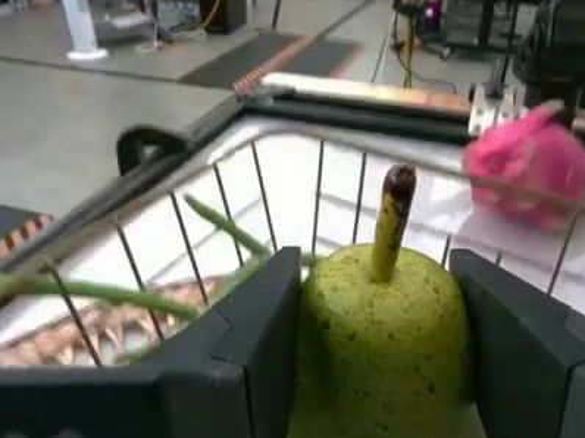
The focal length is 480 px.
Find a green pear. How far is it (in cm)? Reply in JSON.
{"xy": [382, 334], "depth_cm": 8.7}
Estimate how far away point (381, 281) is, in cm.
9.2
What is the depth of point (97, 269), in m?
0.352
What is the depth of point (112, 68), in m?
3.314
